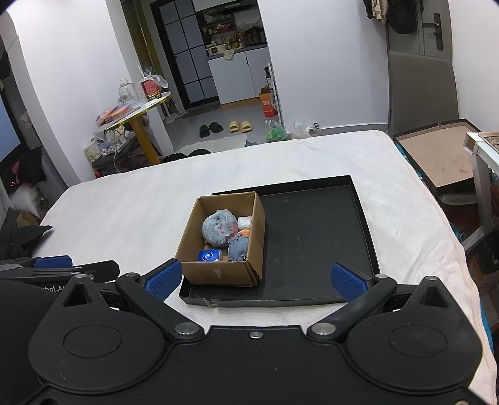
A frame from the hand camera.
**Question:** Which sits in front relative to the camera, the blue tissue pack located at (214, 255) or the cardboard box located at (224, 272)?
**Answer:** The cardboard box.

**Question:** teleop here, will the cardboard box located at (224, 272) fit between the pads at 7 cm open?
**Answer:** No.

